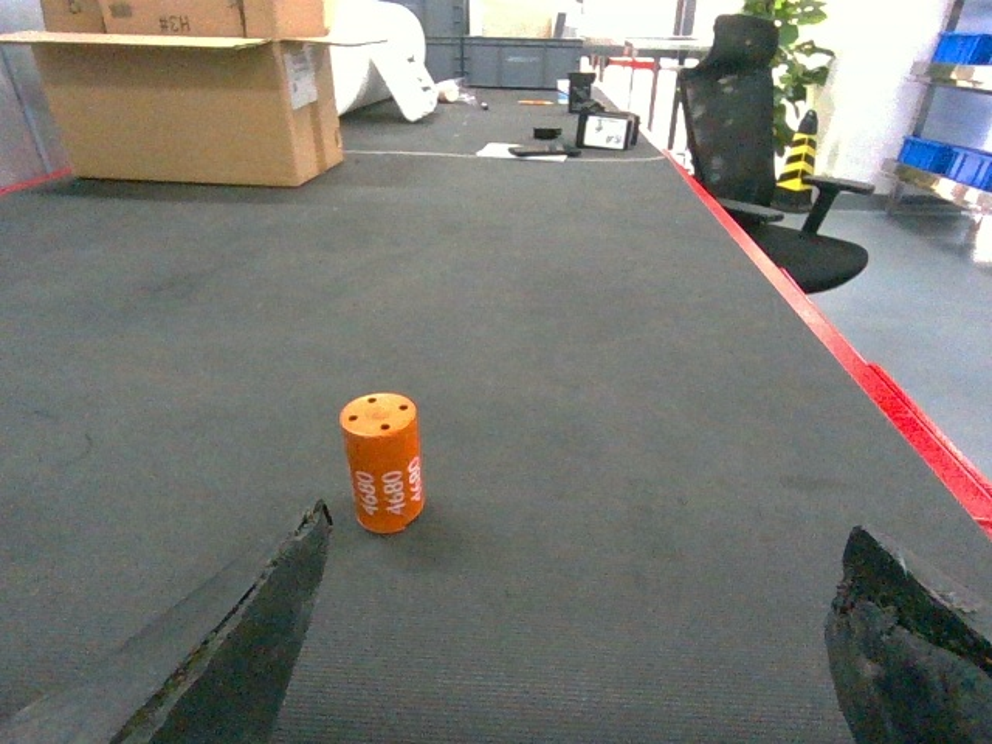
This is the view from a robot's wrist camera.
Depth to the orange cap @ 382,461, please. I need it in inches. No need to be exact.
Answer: ~14 in.
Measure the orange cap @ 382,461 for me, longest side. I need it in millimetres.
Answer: ~90 mm.
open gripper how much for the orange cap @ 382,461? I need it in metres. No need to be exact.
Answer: ~0.04 m.
